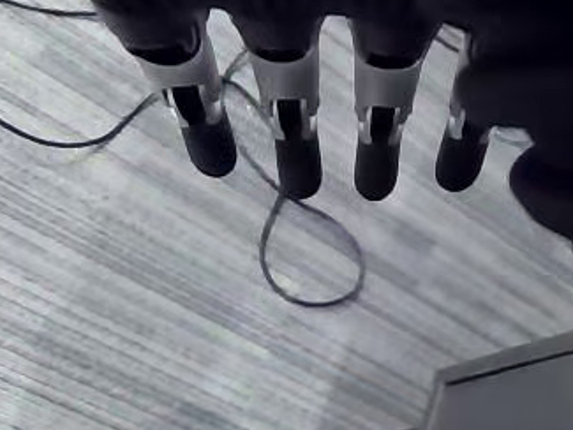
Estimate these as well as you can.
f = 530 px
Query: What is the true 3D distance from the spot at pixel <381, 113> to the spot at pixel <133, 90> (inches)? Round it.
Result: ~23 inches
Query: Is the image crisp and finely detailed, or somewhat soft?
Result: It is somewhat soft, with fine details looking smeared.
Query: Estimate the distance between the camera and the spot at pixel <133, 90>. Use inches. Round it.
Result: ~27 inches
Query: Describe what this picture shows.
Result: The dark fingers of a robotic hand hang above a grey, streaked surface where a thin dark cable lies in a loop, with part of a grey box-like object in the bottom right corner.
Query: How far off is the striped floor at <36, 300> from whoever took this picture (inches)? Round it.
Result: ~23 inches
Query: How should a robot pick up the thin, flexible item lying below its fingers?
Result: It should pinch the cable gently and lift slowly, so that it doesn't snag or pull on whatever it may be attached to.
